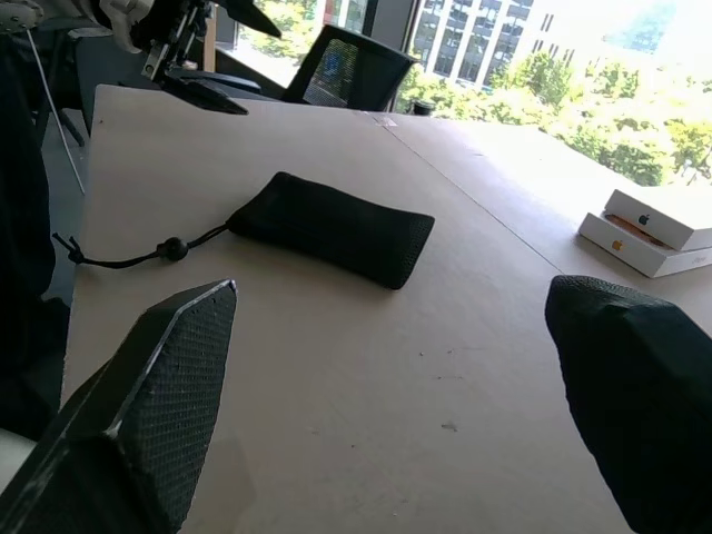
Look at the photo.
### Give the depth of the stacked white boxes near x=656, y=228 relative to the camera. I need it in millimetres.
452mm.

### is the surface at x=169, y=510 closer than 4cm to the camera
No.

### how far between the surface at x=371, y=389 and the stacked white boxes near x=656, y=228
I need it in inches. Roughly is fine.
15in.

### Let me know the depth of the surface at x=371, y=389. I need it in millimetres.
240mm.

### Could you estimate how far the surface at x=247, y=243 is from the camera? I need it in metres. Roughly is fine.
0.34m.

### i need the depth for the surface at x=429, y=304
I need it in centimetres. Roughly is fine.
32cm.

